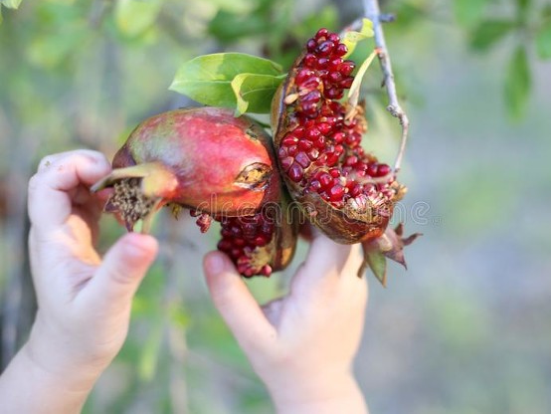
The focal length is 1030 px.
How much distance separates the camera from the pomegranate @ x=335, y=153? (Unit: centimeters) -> 45.7 cm, roughly.
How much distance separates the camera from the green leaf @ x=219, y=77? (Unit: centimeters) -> 45.3 cm, roughly.
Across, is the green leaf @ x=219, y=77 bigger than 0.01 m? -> Yes.
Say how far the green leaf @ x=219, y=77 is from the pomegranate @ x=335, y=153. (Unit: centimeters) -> About 6.1 cm.
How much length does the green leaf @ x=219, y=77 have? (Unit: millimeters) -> Maybe 49 mm.
